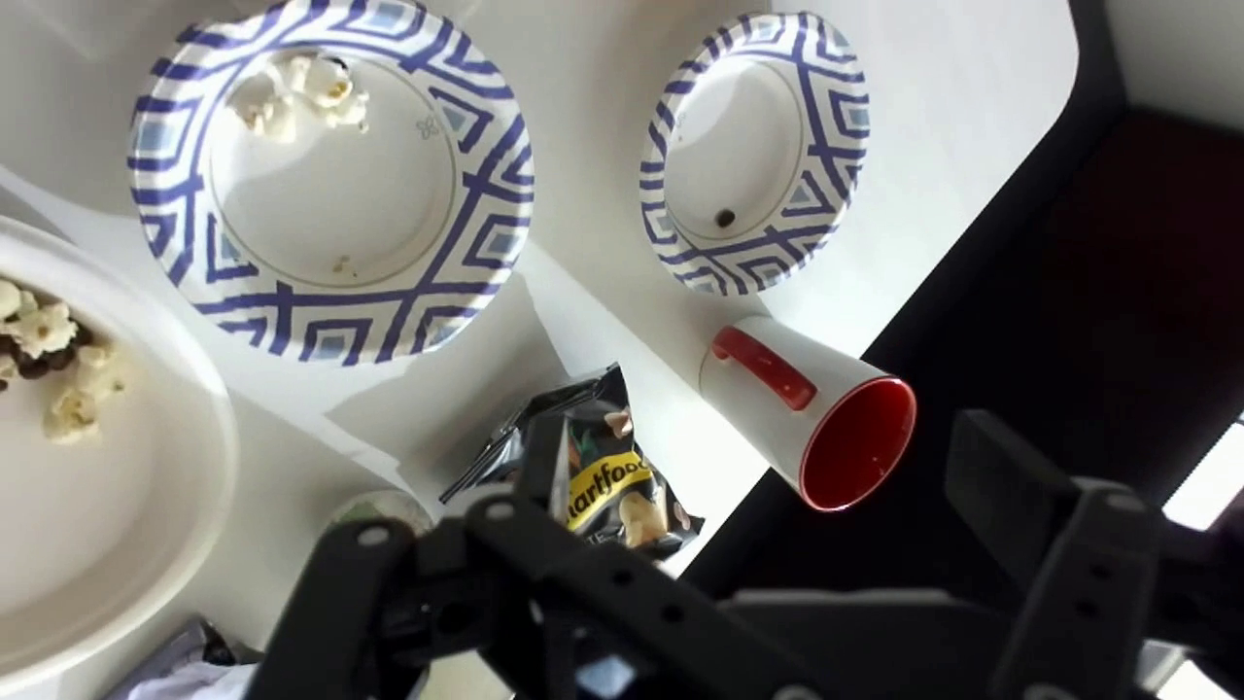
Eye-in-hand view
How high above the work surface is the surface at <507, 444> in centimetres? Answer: 1.9 centimetres
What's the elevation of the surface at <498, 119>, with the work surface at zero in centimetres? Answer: 3.2 centimetres
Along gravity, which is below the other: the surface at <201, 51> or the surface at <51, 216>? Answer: The surface at <51, 216>
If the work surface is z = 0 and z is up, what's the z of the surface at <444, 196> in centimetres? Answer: 0.0 centimetres
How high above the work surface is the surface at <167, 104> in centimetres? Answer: 3.5 centimetres
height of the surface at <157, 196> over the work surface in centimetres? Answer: 3.5 centimetres
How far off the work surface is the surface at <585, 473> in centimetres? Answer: 3.0 centimetres
